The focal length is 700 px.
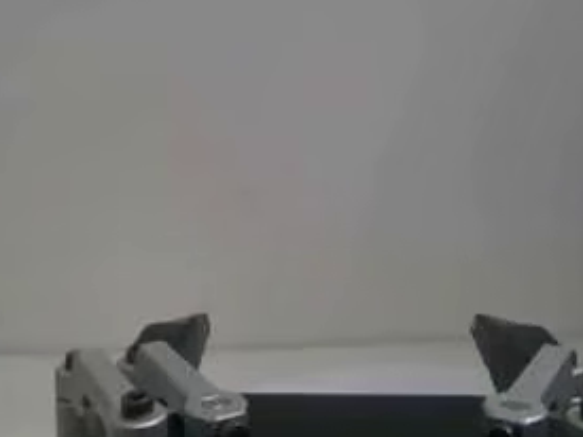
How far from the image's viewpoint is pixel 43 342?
0.679m

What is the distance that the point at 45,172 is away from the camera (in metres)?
0.657

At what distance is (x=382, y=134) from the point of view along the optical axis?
63.6 centimetres

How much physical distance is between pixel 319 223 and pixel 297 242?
27 millimetres

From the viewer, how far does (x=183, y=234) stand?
0.659m

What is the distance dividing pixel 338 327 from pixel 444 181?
170 mm

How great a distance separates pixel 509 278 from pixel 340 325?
165 mm

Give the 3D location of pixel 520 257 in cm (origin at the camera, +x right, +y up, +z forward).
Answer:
(21.5, -3.6, 64.8)

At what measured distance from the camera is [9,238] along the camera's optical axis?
2.187 ft

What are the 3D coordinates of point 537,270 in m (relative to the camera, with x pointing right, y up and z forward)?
(0.231, -0.048, 0.649)

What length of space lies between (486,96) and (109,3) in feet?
1.179

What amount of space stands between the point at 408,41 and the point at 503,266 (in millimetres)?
227

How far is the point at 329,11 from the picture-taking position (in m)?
0.622

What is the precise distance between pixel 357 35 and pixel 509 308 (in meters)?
0.293

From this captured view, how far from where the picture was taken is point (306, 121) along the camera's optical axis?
0.638 m

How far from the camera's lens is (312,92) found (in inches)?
24.96

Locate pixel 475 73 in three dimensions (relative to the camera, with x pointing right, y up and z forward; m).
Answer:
(0.169, 0.133, 0.623)

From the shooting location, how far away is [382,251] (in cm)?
65.3
